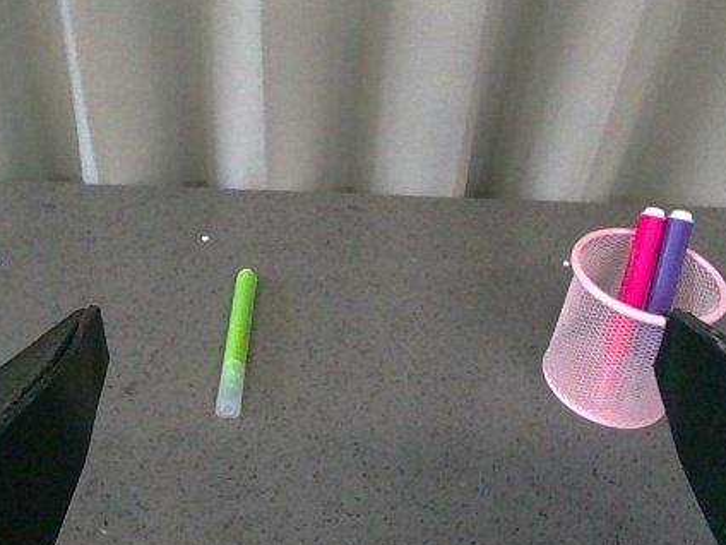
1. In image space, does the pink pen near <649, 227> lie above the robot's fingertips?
Yep
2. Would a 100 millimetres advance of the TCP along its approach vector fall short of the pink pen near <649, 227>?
Yep
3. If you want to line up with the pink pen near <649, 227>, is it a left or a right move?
Right
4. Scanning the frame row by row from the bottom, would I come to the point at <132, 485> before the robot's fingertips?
Yep
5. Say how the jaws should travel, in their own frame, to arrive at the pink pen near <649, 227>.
173 millimetres to the right, then 129 millimetres down, then 230 millimetres forward
